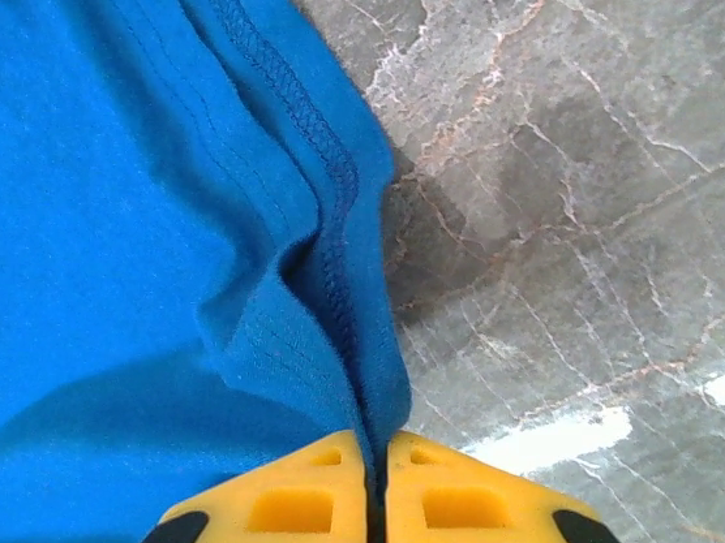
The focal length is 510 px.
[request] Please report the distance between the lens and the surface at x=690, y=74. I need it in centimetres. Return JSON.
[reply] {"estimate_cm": 10.1}
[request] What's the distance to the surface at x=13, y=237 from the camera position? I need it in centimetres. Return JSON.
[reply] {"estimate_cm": 17.2}
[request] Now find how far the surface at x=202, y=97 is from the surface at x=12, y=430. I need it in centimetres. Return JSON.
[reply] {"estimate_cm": 14.3}
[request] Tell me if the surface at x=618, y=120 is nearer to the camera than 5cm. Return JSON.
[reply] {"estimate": false}
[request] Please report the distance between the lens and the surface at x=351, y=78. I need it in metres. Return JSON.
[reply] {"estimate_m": 0.126}
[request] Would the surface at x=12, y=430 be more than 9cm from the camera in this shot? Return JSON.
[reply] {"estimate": true}
